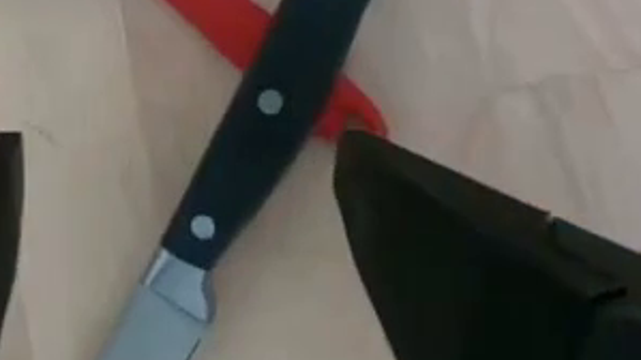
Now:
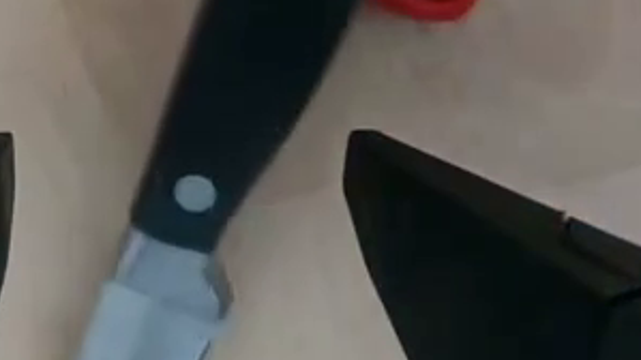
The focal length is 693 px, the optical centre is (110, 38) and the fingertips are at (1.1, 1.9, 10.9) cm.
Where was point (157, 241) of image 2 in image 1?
[175, 258]
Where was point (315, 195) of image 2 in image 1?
[280, 256]
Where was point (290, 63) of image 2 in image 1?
[269, 153]
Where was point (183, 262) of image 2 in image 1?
[189, 275]
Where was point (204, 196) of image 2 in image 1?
[208, 229]
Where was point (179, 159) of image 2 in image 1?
[197, 204]
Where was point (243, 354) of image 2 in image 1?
out of view
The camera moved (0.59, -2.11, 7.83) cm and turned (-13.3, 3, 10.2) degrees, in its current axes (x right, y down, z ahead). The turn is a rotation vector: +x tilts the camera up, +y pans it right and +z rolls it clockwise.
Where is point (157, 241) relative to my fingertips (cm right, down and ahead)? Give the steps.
In image 1: (175, 258)
Lens distortion: small
With the camera's turn undone = (175, 258) rotated by (13.3, -3, -10.2) degrees = (159, 80)
Parallax in y = 80 − 241 = -161 px
Pixels from centre = 80 − 38 = 42 px
Depth = (focal length × move down − pixels from centre × move ahead) / parallax = (693 × (-2.11) − 42 × 7.83) / (-161) = (-1462.23 − 328.86) / (-161) = -1791.09 / (-161) = 11.1 cm
Right of the camera = (x − centre x) × depth / focal length = (157 − 110) × 11.1 / 693 = 0.8 cm
Down from the camera = (y − centre y) × depth / focal length = (241 − 38) × 11.1 / 693 = 3.3 cm
Offset = (right, down, depth) − fingertips = (0.8, 3.3, 11.1) − (1.1, 1.9, 10.9) = (-0.3, 1.4, 0.2) cm
Between the fingers? maybe
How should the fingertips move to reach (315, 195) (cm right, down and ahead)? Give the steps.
In image 1: (280, 256)
Lens distortion: small
With the camera's turn undone = (280, 256) rotated by (13.3, -3, -10.2) degrees = (256, 59)
Parallax in y = 59 − 195 = -136 px
Pixels from centre = 59 − 38 = 21 px
Depth = (focal length × move down − pixels from centre × move ahead) / parallax = (693 × (-2.11) − 21 × 7.83) / (-136) = (-1462.23 − 164.43) / (-136) = -1626.66 / (-136) = 12.0 cm
Right of the camera = (x − centre x) × depth / focal length = (315 − 110) × 12.0 / 693 = 3.5 cm
Down from the camera = (y − centre y) × depth / focal length = (195 − 38) × 12.0 / 693 = 2.7 cm
Offset = (right, down, depth) − fingertips = (3.5, 2.7, 12.0) − (1.1, 1.9, 10.9) = (2.4, 0.8, 1.1) cm
Between the fingers? maybe
